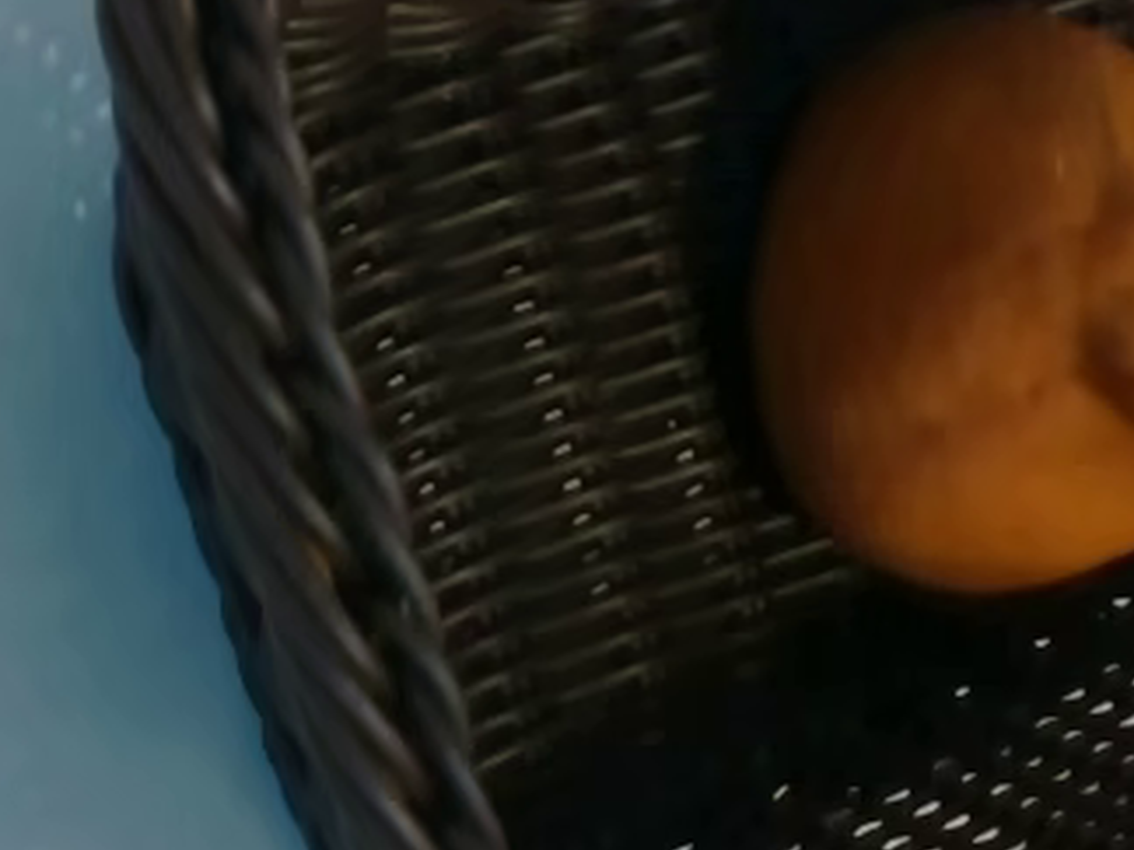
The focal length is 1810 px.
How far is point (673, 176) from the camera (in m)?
0.28
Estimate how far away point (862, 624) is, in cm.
30.6
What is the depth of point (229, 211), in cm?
17.1
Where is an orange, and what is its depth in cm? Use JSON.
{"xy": [1023, 299], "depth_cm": 25.3}
